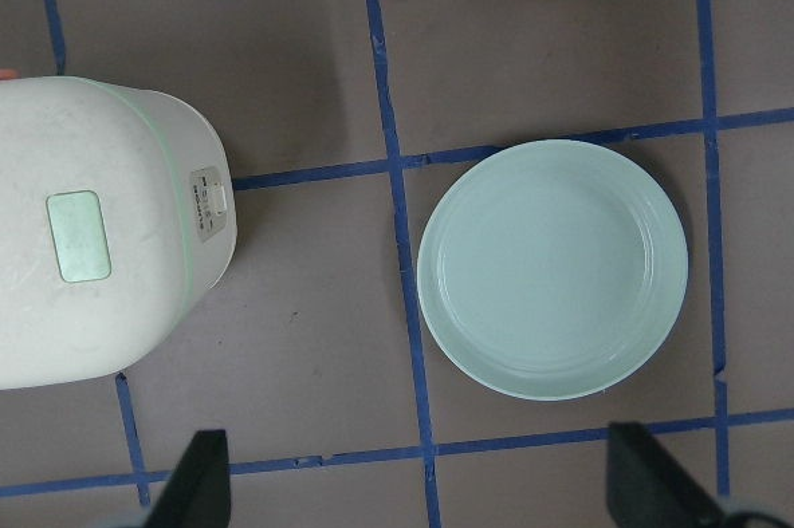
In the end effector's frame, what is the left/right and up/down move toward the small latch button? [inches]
Left by 4.4in / up by 1.8in.
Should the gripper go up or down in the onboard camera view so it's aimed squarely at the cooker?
Up.
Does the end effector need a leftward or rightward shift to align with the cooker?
Left.
